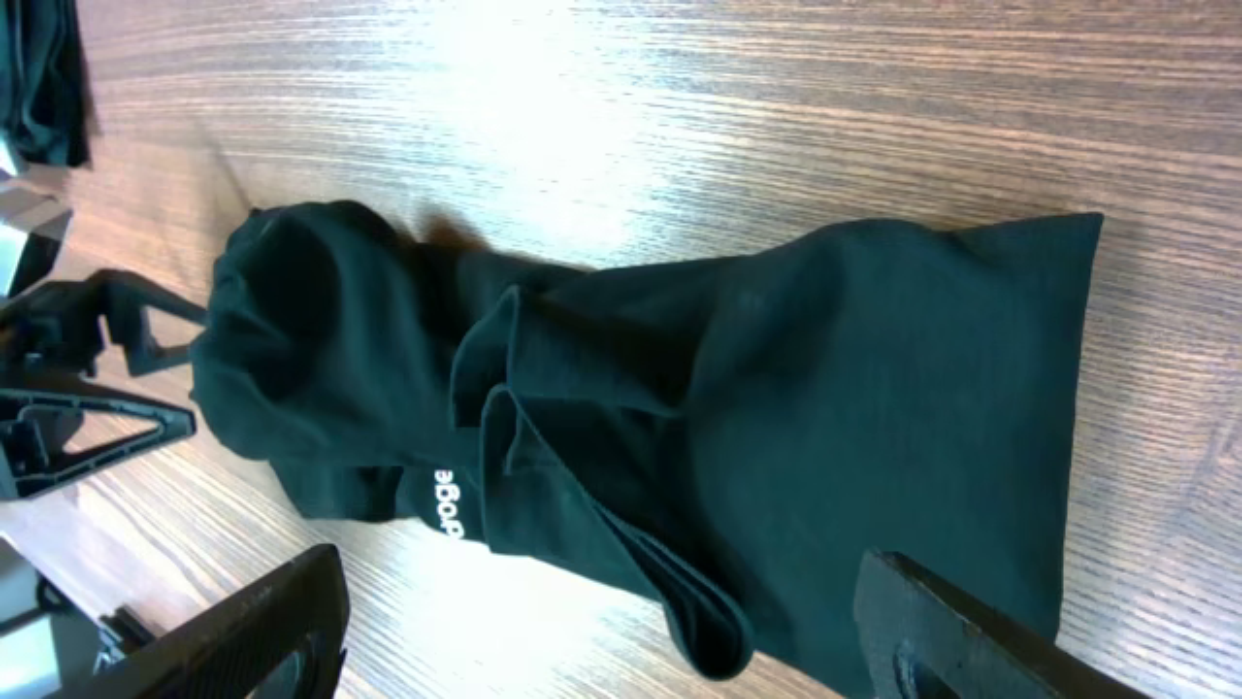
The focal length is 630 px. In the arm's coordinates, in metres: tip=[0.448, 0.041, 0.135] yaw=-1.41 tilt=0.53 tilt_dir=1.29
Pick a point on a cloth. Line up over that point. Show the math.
Cloth: pixel (709, 424)
Going straight down, the gripper lands at: (804, 379)
Gap right in the picture ~ -0.033 m
Gap up in the picture ~ -0.021 m
Picture right, in the arm's axes = (cos(yaw), sin(yaw)) = (cos(-1.41), sin(-1.41)) = (0.160, -0.987)
Picture up, in the arm's axes = (-sin(yaw), cos(yaw)) = (0.987, 0.160)
Move = gap right * picture right + gap up * picture up = -0.033 * (0.160, -0.987) + (-0.021) * (0.987, 0.160) = (-0.026, 0.029) m
Target = tip + move = (0.448, 0.041) + (-0.026, 0.029) = (0.422, 0.070) m
Distance to move = sqrt((-0.026)**2 + 0.029**2) = 0.039 m
Lined up to begin with (within 0.02 m)? 0.039 >= 0.02, so no
